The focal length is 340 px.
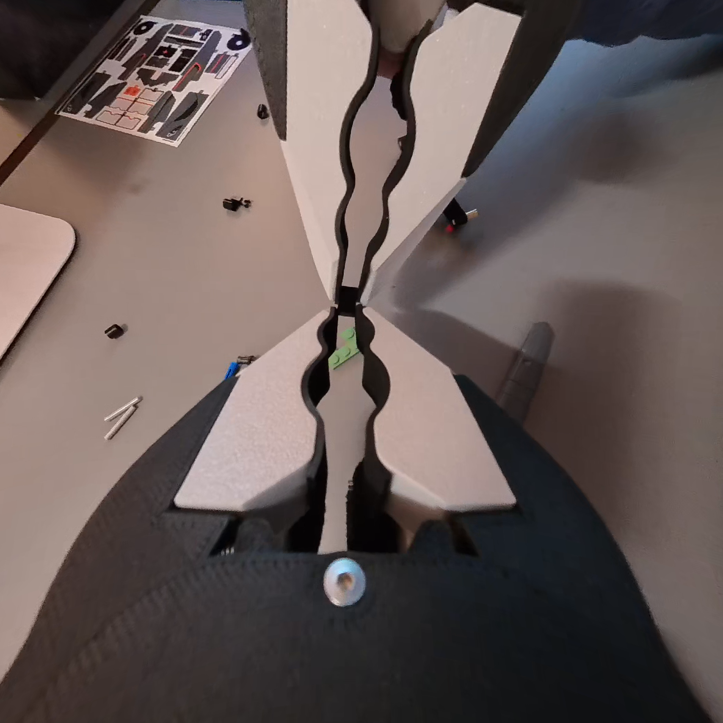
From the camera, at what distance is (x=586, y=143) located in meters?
0.229

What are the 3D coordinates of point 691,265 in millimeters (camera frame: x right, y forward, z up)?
(185, 197, 55)

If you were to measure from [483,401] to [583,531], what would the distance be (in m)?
0.033

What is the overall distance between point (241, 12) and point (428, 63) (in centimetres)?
37.5

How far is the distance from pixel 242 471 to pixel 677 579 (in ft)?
0.648

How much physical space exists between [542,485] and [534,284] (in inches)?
6.57

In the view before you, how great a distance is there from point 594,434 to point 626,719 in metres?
0.163

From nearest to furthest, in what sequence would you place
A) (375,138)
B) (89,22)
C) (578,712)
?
(578,712), (375,138), (89,22)

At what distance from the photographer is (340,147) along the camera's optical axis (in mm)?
108

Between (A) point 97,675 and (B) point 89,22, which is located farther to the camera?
(B) point 89,22

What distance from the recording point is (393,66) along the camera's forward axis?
0.126 metres

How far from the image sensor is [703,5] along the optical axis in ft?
0.549

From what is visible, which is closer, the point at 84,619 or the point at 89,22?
the point at 84,619

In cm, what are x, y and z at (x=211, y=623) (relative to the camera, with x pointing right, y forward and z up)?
(-2.0, 4.6, -3.4)

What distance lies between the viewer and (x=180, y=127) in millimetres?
282

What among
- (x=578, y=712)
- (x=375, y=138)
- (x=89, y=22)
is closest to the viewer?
(x=578, y=712)

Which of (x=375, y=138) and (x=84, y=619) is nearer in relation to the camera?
(x=84, y=619)

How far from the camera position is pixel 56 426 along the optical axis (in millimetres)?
213

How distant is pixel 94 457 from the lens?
204 millimetres

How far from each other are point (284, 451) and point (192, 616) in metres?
0.031

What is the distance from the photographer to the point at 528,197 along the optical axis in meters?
0.222

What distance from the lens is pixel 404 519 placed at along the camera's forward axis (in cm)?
7.3

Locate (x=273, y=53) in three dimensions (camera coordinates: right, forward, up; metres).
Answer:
(-0.026, 0.094, 0.090)
